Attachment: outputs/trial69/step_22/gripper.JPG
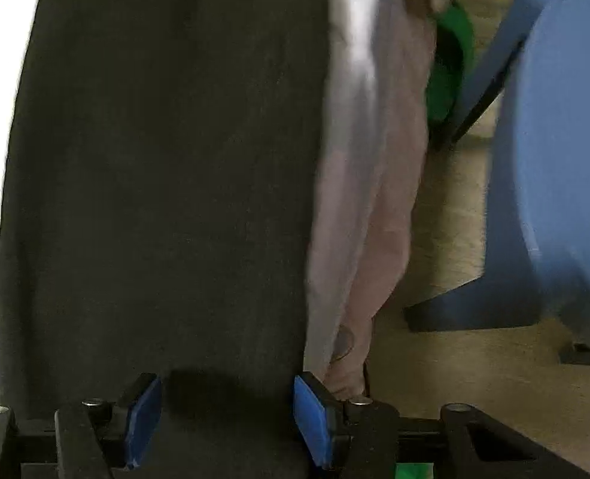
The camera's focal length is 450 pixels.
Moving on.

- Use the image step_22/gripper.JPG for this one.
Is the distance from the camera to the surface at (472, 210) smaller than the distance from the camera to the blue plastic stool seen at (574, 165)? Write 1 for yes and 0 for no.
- 0
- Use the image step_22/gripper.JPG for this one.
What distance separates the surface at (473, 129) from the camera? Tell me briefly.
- The camera is 25.1 inches from the surface at (473, 129).
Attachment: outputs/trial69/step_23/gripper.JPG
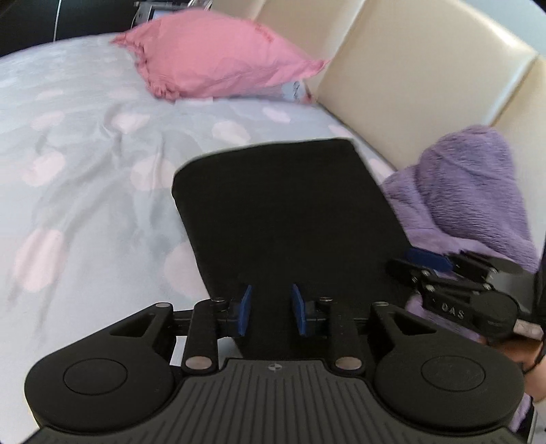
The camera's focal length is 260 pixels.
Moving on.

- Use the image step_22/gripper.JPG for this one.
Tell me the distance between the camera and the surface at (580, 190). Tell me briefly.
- It's about 7.5 inches away.
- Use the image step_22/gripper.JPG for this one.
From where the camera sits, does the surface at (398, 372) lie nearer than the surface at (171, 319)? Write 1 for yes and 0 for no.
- 0
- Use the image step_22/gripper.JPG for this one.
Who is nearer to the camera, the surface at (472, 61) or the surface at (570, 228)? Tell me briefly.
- That would be the surface at (570, 228).
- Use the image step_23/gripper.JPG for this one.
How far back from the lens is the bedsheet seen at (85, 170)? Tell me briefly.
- Approximately 9.9 inches.
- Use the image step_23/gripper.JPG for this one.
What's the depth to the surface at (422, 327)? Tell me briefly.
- Estimated at 2.8 inches.
